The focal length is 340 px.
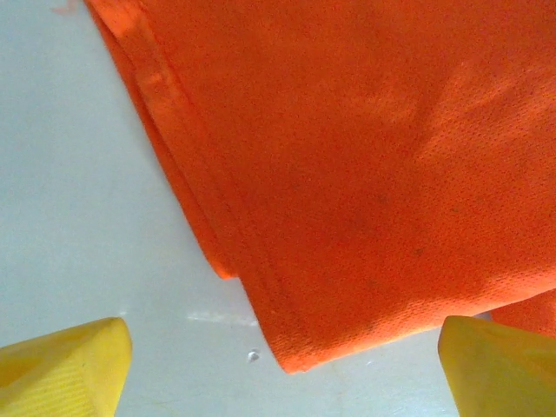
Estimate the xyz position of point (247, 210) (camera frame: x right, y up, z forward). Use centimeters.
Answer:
(-1.2, -0.1, 13.2)

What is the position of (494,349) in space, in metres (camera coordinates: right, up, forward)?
(0.046, -0.030, 0.071)

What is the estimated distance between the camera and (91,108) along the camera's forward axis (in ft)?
0.423

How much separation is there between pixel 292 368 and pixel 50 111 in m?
0.134

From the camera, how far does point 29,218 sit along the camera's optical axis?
134 millimetres

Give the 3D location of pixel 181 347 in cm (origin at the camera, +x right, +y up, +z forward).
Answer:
(-4.4, -6.3, 15.3)

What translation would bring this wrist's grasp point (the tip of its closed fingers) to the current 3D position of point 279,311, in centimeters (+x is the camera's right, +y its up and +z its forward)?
(-0.1, -0.4, 3.5)

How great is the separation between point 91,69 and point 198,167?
5.3cm

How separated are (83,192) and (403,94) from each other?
12.9 cm

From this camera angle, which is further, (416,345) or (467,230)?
(416,345)

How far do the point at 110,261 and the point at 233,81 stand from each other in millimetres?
89

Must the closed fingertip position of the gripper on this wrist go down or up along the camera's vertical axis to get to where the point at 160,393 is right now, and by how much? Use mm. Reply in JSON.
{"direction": "down", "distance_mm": 51}

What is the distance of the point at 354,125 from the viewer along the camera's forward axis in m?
0.129

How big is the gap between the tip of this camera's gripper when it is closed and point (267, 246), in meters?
0.043

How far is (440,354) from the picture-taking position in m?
0.094

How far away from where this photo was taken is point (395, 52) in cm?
12.7

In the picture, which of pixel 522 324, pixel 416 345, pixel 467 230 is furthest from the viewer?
pixel 416 345

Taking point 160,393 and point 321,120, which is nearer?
point 321,120

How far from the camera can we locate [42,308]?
5.56 inches

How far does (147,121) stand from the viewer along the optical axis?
0.428 ft

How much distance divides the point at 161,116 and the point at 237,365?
11.5cm

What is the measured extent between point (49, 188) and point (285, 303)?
4.02 inches

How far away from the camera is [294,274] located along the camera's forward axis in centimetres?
12.9

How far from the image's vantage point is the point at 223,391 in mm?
161

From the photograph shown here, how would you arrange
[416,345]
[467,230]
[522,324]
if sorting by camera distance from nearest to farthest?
[467,230], [522,324], [416,345]

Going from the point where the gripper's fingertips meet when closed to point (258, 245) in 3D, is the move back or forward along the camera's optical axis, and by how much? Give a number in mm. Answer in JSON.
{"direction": "forward", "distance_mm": 38}

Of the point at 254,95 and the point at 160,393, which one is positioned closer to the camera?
the point at 254,95
